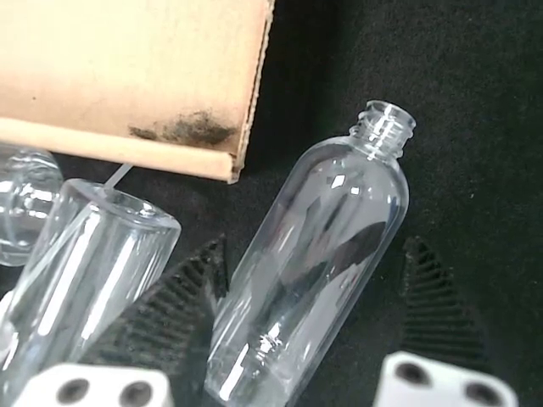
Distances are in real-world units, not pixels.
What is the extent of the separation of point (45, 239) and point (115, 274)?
0.027 metres

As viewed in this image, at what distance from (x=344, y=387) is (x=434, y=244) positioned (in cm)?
6.9

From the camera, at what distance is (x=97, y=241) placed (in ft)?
0.424

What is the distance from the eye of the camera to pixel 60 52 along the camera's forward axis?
0.151 meters

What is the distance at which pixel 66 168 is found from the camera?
15.2 cm

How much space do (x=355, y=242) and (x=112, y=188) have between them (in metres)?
0.092

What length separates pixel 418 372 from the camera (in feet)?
0.250

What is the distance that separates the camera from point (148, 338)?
89mm

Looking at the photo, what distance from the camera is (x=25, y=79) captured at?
5.96 inches

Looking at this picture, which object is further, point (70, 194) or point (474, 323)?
point (70, 194)

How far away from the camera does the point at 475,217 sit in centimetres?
15.4

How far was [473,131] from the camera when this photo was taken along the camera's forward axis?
0.501 ft

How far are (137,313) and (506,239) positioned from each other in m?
0.142

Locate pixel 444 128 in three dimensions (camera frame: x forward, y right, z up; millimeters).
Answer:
(153, 70, 28)

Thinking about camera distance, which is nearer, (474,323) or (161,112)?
(474,323)

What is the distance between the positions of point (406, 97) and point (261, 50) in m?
0.075

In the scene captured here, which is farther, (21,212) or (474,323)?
(21,212)

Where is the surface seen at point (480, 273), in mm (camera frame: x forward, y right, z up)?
(156, 86, -30)

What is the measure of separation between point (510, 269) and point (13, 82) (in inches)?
8.30

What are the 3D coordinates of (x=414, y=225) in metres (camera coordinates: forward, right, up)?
(0.155, 0.059, -0.010)

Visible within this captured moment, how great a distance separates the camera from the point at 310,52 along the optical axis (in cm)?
15.1
